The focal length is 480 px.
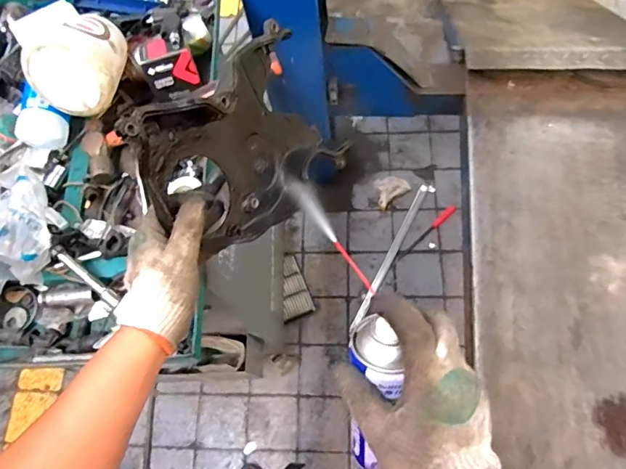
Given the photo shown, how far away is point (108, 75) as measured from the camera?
0.683 meters

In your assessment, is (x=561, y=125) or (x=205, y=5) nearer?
(x=205, y=5)

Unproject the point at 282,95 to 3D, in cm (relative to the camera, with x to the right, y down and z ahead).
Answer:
(-7.4, -34.3, 117.8)

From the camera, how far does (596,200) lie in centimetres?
112.6

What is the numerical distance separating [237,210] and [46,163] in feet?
1.383

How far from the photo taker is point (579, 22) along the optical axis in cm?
137.4

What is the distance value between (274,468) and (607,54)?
1.418 meters

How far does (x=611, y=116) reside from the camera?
1.192 m

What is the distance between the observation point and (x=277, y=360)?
141.9 centimetres

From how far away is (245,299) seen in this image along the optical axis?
1281 mm

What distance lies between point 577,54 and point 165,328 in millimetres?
1223

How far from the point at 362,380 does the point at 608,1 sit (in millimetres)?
2193

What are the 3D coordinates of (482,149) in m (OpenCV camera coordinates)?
(0.430, -0.217, 1.211)

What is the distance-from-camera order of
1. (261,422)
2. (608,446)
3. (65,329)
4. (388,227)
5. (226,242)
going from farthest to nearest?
(388,227) → (261,422) → (608,446) → (65,329) → (226,242)

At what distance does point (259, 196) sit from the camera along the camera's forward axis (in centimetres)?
57.2

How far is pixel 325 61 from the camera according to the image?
115.3cm

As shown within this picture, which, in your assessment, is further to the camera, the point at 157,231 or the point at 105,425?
the point at 157,231

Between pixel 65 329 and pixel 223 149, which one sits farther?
pixel 65 329

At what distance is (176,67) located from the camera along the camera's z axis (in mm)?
709

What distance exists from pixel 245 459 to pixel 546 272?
0.982 meters

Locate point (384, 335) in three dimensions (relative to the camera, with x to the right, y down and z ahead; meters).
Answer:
(0.056, 0.080, 0.375)

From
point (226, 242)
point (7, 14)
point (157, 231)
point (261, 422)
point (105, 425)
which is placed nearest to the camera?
point (105, 425)

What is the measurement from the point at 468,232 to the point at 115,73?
833 mm
